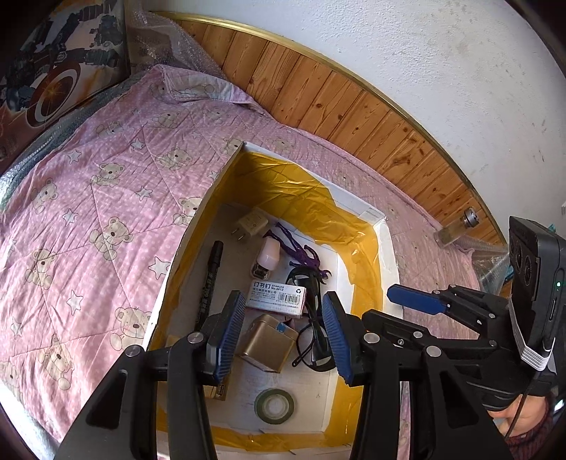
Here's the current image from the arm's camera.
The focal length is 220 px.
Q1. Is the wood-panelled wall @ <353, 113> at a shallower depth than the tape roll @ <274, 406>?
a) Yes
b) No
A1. b)

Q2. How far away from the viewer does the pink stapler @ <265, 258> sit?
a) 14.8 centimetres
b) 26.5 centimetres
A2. b)

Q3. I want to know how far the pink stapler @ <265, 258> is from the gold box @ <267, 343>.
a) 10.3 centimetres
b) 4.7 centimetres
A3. a)

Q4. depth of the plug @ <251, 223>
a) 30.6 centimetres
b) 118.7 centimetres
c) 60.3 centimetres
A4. a)

